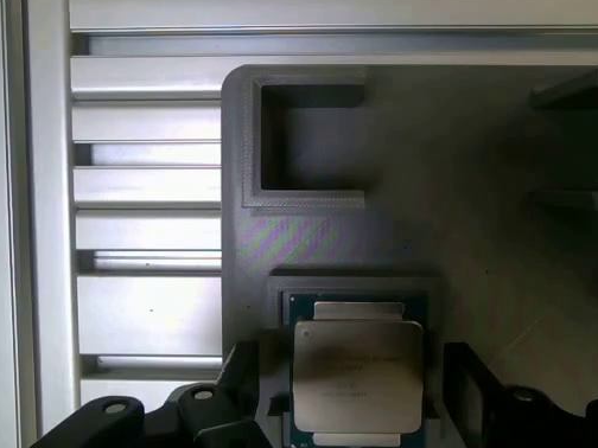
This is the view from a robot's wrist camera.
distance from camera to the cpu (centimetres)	15.0
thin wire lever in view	NO
